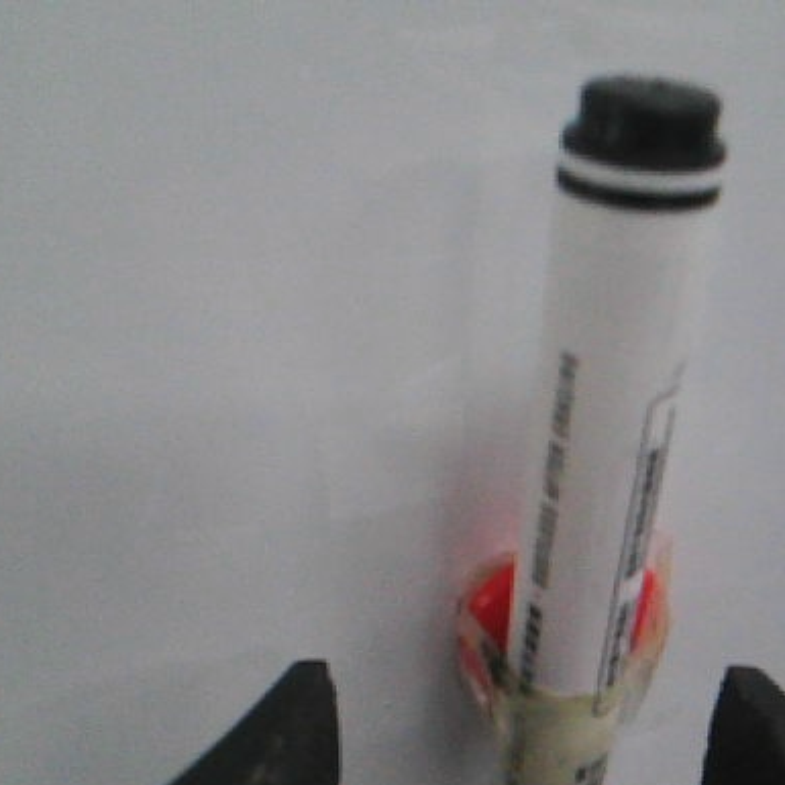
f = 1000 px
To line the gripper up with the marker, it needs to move 1 cm to the right.
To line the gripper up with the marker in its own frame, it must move 6 cm up.
